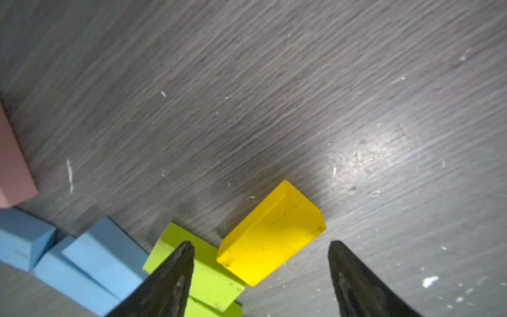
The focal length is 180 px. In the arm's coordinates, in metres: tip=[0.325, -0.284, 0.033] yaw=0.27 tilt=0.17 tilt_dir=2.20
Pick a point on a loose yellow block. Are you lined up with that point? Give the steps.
Loose yellow block: pixel (272, 233)
Spot straight below the gripper: (258, 250)
Offset right in the picture ≈ 0.007 m
Offset up in the picture ≈ 0.011 m
Picture right, in the arm's axes = (cos(yaw), sin(yaw)) = (cos(0.27), sin(0.27)) = (0.964, 0.267)
Picture up, in the arm's axes = (-sin(yaw), cos(yaw)) = (-0.267, 0.964)
Move = offset right * picture right + offset up * picture up = 0.007 * (0.964, 0.267) + 0.011 * (-0.267, 0.964) = (0.004, 0.012) m
New position = tip + move = (0.325, -0.284) + (0.004, 0.012) = (0.329, -0.272) m
Distance to move = sqrt(0.004^2 + 0.012^2) = 0.013 m
Lined up (within 0.02 m)? 0.013 < 0.02, so yes
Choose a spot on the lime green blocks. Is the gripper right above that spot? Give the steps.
Lime green blocks: pixel (197, 263)
Spot straight below the gripper: (258, 250)
Offset right in the picture ≈ -0.035 m
Offset up in the picture ≈ -0.012 m
Picture right, in the arm's axes = (cos(yaw), sin(yaw)) = (cos(0.27), sin(0.27)) = (0.964, 0.267)
Picture up, in the arm's axes = (-sin(yaw), cos(yaw)) = (-0.267, 0.964)
Move = offset right * picture right + offset up * picture up = -0.035 * (0.964, 0.267) + (-0.012) * (-0.267, 0.964) = (-0.031, -0.021) m
New position = tip + move = (0.325, -0.284) + (-0.031, -0.021) = (0.294, -0.305) m
Distance to move = sqrt((-0.031)^2 + (-0.021)^2) = 0.037 m
Lined up (within 0.02 m)? 0.037 >= 0.02, so no
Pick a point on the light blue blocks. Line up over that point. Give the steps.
Light blue blocks: pixel (101, 255)
Spot straight below the gripper: (258, 250)
Offset right in the picture ≈ -0.094 m
Offset up in the picture ≈ -0.010 m
Picture right, in the arm's axes = (cos(yaw), sin(yaw)) = (cos(0.27), sin(0.27)) = (0.964, 0.267)
Picture up, in the arm's axes = (-sin(yaw), cos(yaw)) = (-0.267, 0.964)
Move = offset right * picture right + offset up * picture up = -0.094 * (0.964, 0.267) + (-0.010) * (-0.267, 0.964) = (-0.088, -0.035) m
New position = tip + move = (0.325, -0.284) + (-0.088, -0.035) = (0.237, -0.319) m
Distance to move = sqrt((-0.088)^2 + (-0.035)^2) = 0.095 m
Lined up before moving (within 0.02 m)? 0.095 >= 0.02, so no
